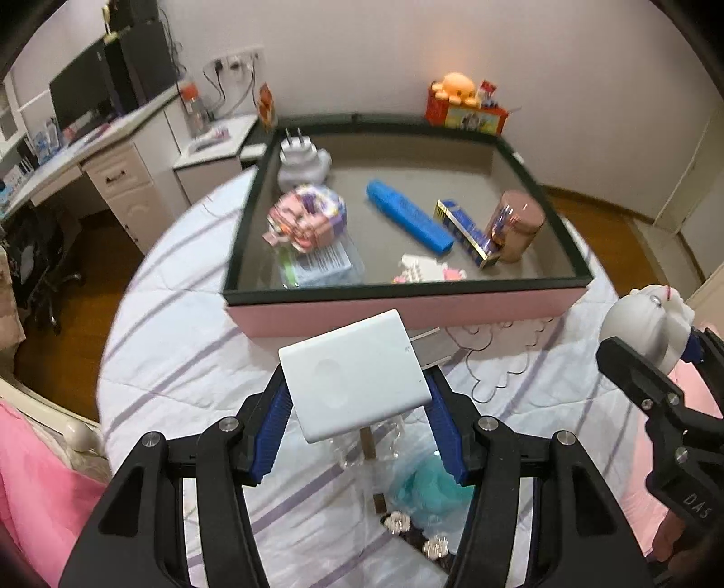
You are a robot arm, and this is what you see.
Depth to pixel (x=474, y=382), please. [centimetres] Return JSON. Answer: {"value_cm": 18.7}
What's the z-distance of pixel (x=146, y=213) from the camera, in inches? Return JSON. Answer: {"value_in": 34.1}
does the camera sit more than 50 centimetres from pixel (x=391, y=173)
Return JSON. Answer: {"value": false}
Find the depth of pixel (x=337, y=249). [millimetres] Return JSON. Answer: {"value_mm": 205}
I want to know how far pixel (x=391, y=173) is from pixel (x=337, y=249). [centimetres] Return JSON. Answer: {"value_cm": 16.5}
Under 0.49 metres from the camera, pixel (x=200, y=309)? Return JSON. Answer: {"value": true}
